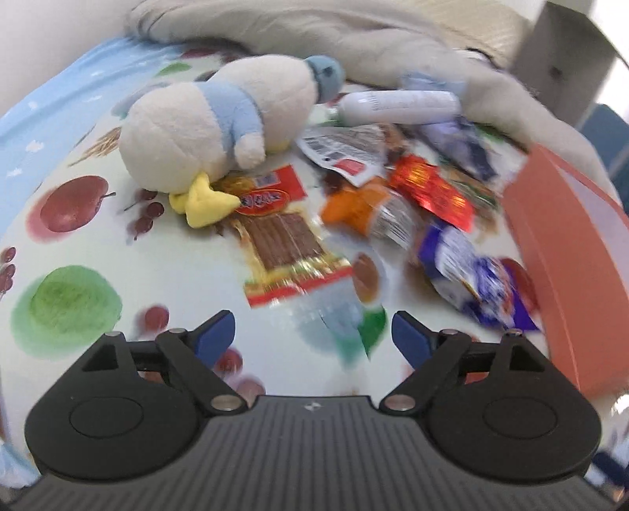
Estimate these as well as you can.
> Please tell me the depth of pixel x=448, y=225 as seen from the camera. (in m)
Close to 0.269 m.
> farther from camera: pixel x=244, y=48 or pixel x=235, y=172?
Pixel x=244, y=48, I'd say.
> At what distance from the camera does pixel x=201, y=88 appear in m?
That's 0.196 m.
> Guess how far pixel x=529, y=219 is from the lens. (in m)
About 0.323 m from the camera.
